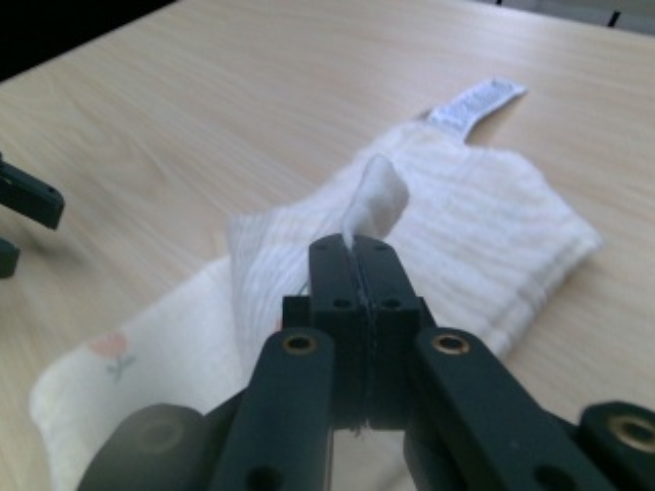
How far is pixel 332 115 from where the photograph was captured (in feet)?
1.089

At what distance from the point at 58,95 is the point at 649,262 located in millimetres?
476

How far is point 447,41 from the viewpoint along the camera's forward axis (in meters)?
0.385

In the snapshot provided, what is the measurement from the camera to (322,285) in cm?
8.9

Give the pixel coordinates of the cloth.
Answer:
(377, 193)

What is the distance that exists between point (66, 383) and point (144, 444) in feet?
0.626

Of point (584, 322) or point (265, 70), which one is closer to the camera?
point (584, 322)

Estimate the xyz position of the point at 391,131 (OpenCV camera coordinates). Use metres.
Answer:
(0.044, -0.079, 0.310)

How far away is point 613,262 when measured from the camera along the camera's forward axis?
22.2 centimetres

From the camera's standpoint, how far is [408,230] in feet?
0.820

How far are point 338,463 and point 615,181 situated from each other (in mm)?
217

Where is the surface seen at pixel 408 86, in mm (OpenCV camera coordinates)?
(62, -122, 345)

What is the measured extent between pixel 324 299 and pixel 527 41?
0.374m

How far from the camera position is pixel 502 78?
338mm

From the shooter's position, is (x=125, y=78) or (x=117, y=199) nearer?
(x=117, y=199)

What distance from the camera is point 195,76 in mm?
398

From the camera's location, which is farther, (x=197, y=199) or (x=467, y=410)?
(x=197, y=199)

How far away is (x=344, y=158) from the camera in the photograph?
11.68 inches
